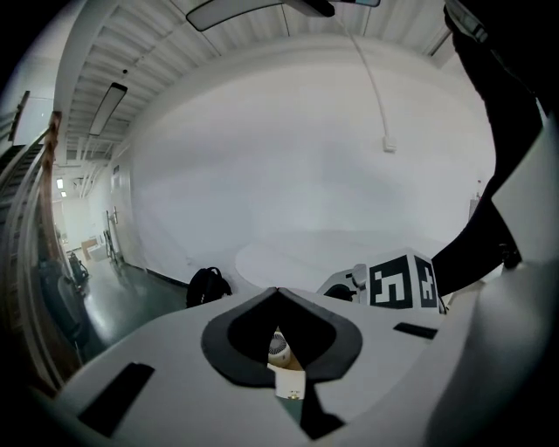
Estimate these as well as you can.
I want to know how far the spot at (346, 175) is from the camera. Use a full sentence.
The image puts the spot at (346, 175) at a depth of 70.7 cm.
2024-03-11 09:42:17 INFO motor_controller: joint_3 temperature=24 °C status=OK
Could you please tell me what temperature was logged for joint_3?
The logged temperature for joint_3 was 24 °C.
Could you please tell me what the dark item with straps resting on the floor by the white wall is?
A black backpack
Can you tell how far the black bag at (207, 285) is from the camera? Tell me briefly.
The depth of the black bag at (207, 285) is 85.8 cm.
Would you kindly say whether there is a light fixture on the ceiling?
Yes, there is.
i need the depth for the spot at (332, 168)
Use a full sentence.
As far as I can tell, the spot at (332, 168) is 71.6 cm from the camera.
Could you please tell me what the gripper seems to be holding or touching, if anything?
A small whitish object, apparently
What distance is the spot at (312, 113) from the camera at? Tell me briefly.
The spot at (312, 113) is at a depth of 65.7 cm.
